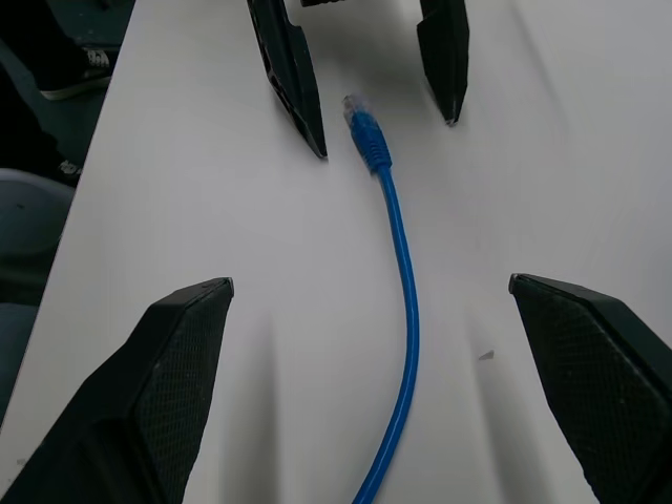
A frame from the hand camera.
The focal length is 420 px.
measured depth of the surface at x=83, y=191	17.6 cm
measured depth of the surface at x=449, y=99	19.5 cm
measured depth of the surface at x=390, y=120	20.5 cm
